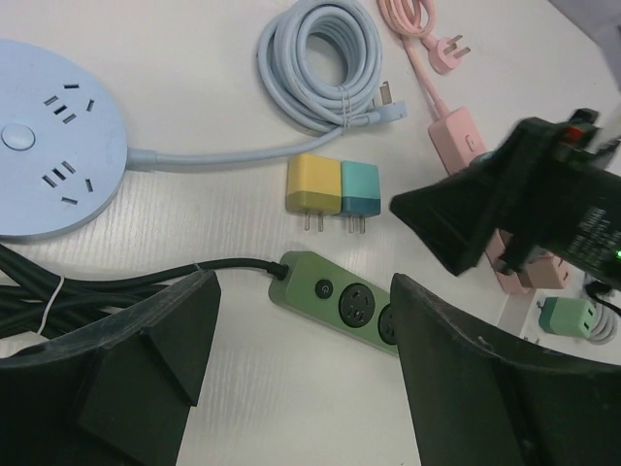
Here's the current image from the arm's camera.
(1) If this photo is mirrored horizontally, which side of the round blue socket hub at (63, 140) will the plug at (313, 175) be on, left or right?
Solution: Left.
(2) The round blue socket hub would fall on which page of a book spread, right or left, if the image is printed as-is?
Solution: Left.
